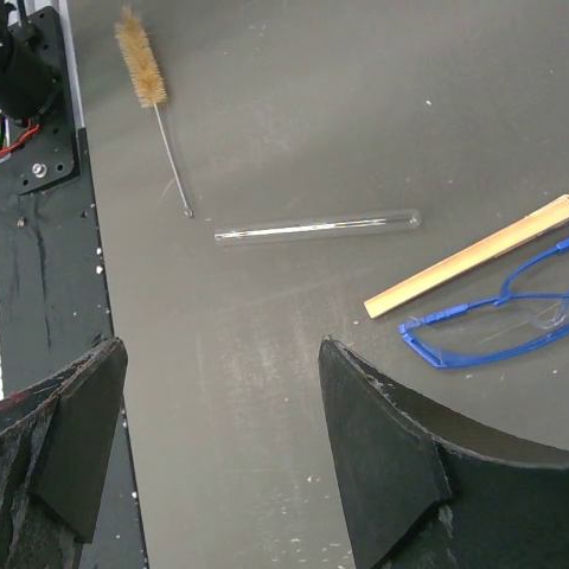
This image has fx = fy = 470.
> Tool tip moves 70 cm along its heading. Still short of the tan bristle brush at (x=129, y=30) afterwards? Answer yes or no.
no
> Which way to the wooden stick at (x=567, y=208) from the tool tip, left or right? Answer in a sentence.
To grasp the wooden stick at (x=567, y=208), the jaws have to slide right.
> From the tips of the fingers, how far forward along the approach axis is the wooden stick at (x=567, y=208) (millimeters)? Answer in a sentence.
The approach-axis offset between the TCP and the wooden stick at (x=567, y=208) is 136 mm.
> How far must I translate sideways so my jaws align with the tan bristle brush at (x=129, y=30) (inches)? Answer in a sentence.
The lateral shift required before the jaws line up with the tan bristle brush at (x=129, y=30) is 3.5 in left.
